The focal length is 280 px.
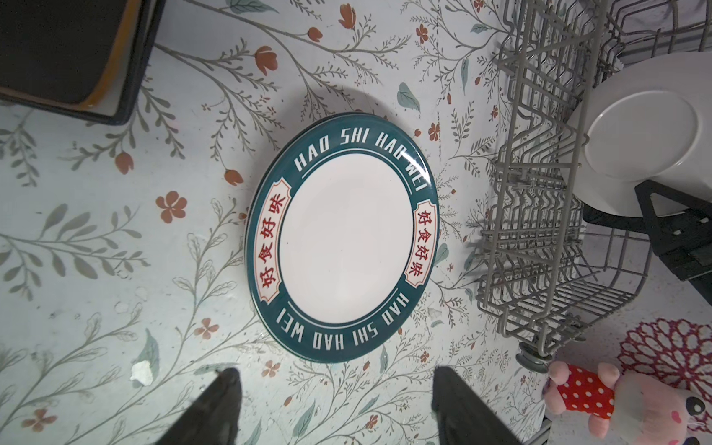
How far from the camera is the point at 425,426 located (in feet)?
1.15

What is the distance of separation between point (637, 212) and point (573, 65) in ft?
0.65

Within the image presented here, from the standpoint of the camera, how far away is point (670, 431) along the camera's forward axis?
0.46 m

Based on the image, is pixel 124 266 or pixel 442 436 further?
pixel 124 266

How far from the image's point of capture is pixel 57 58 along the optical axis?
94 mm

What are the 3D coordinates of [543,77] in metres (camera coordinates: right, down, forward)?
(0.217, -0.158, 0.334)

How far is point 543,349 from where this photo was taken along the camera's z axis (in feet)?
0.92

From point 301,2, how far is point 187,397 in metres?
0.25

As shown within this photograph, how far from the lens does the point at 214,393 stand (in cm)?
8.7

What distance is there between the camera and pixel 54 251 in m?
0.13

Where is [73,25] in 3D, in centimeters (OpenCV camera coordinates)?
(-10.1, -6.6, 9.6)

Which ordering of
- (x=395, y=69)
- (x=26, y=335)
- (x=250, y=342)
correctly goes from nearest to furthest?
1. (x=26, y=335)
2. (x=250, y=342)
3. (x=395, y=69)

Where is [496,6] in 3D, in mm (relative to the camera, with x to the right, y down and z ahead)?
(142, -205, 290)

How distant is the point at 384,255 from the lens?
0.794ft

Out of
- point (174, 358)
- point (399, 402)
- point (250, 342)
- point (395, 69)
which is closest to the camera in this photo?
point (174, 358)

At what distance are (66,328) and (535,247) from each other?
1.578 feet

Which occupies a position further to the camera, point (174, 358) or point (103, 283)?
point (174, 358)

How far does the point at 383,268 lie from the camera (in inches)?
9.55

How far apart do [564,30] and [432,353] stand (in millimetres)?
409

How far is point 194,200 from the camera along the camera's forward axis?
16.4 centimetres

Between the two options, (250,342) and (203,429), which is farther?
(250,342)

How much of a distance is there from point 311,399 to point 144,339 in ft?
0.46

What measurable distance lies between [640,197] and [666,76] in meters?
0.14
